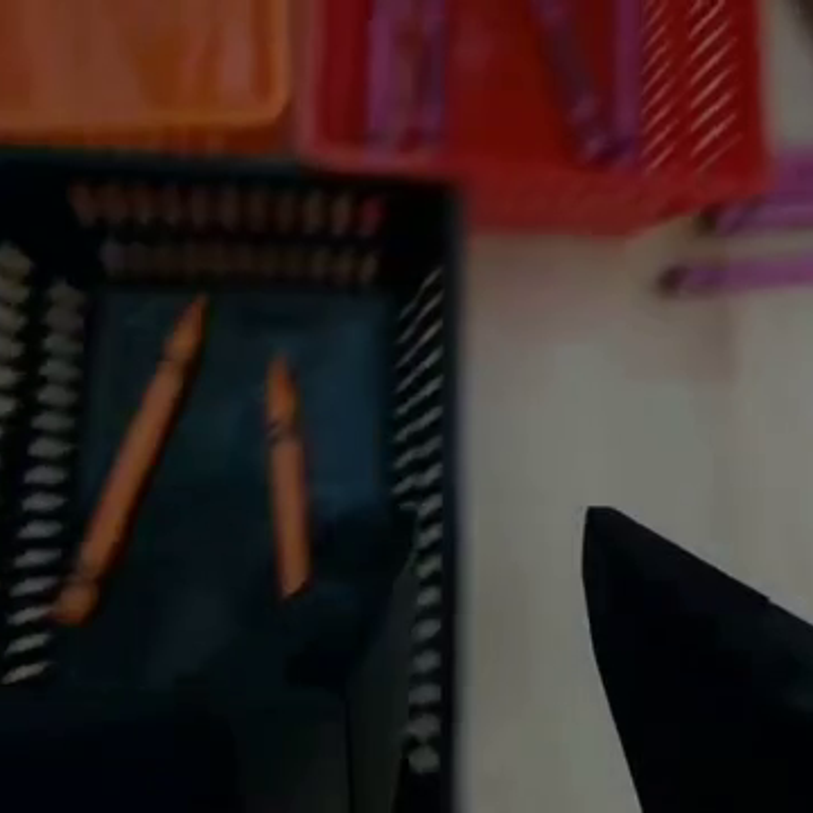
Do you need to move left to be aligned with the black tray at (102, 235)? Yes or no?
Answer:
yes
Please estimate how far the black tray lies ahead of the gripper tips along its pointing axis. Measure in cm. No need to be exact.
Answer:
around 9 cm
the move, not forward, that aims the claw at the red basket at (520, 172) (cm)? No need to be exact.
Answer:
1 cm right; 5 cm up
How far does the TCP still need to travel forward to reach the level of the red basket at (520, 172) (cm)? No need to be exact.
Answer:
around 8 cm
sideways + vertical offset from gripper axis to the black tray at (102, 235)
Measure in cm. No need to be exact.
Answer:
10 cm left; 3 cm up
